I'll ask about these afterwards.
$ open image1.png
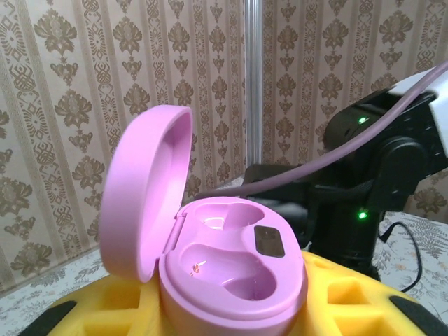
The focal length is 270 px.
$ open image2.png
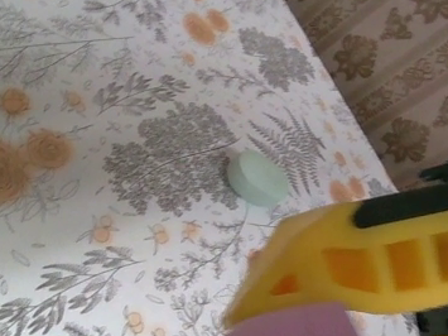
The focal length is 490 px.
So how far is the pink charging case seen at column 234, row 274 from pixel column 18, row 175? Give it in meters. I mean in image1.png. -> 0.562 meters.
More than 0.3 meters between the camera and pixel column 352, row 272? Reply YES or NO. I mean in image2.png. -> NO.
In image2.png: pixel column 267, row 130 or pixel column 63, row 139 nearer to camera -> Pixel column 63, row 139.
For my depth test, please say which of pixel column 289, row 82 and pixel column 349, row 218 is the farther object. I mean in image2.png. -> Pixel column 289, row 82.
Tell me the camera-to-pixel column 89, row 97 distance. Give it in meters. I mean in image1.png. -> 0.551 meters.
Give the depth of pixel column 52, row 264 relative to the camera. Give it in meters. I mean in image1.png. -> 0.561 meters.
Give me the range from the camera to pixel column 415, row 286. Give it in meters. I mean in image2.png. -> 0.103 meters.
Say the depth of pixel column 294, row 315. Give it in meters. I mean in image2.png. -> 0.081 meters.
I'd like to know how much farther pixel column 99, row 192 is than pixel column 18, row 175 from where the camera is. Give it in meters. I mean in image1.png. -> 0.117 meters.
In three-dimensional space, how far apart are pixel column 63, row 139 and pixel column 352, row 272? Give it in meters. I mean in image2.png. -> 0.284 meters.
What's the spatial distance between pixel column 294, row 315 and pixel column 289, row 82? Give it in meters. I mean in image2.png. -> 0.530 meters.
